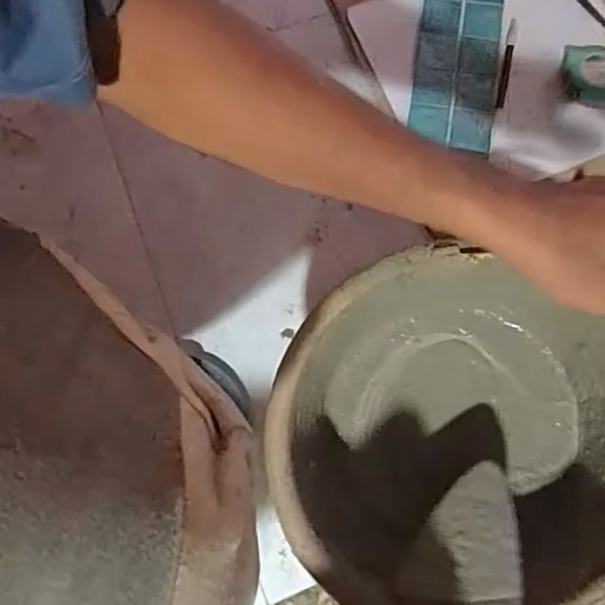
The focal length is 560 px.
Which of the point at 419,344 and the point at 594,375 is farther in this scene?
the point at 419,344

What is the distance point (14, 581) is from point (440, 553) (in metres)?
0.314

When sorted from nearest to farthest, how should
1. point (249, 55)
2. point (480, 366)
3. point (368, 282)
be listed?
point (249, 55), point (368, 282), point (480, 366)

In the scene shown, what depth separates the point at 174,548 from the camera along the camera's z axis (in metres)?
0.168

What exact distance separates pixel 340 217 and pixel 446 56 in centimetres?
24.3

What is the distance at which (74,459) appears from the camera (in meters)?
0.166

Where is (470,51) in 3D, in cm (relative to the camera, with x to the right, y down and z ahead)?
(20.5, -30.6, 65.1)

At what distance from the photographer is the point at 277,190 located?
0.645 meters

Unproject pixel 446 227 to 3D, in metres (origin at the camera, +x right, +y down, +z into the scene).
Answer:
(0.085, -0.044, 0.320)

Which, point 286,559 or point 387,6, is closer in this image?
point 286,559

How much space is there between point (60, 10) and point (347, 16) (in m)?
0.519

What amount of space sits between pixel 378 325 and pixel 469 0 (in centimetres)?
44.1

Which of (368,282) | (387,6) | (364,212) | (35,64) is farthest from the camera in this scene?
(387,6)

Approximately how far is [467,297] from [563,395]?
0.397ft

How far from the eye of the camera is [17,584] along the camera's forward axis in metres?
0.146

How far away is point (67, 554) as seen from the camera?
0.152 metres

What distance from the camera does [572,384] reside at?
0.487 meters

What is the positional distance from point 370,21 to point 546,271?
53.6cm

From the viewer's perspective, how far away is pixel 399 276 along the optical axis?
0.418m

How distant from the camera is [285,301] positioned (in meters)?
0.612

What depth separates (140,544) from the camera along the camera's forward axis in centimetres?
16.3

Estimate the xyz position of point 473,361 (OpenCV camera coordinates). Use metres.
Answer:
(0.158, 0.053, 0.504)

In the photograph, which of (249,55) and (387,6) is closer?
(249,55)
